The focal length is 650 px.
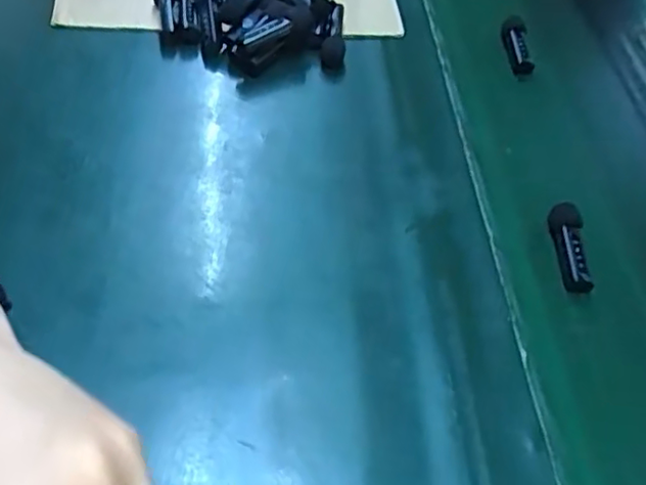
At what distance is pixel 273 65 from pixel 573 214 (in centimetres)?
24.9

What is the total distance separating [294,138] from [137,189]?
0.12 meters

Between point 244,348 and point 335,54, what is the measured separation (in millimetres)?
278

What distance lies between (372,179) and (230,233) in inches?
4.31

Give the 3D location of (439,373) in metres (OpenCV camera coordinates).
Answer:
(0.063, 0.072, 0.365)

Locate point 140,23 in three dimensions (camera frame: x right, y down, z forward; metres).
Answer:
(-0.154, -0.186, 0.531)

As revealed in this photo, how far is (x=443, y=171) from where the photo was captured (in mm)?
474

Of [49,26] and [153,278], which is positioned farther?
[49,26]

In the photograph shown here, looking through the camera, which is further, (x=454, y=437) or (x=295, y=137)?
(x=295, y=137)

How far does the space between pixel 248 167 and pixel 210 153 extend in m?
0.03

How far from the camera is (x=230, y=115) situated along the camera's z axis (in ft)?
1.58

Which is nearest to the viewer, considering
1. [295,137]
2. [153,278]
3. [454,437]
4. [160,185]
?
[454,437]

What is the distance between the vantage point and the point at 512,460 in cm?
34.9

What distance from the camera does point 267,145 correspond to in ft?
1.53

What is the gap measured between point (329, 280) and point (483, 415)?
113 mm

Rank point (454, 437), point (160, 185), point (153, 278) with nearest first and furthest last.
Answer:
point (454, 437)
point (153, 278)
point (160, 185)

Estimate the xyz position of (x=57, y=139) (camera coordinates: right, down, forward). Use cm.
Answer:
(-18.8, -7.3, 44.1)

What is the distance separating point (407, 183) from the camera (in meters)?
0.46

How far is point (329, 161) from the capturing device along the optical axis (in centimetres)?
46.7

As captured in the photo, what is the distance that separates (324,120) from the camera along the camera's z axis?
497 mm

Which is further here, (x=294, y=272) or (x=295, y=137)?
(x=295, y=137)

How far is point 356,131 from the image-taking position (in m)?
0.49

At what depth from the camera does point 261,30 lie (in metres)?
0.50
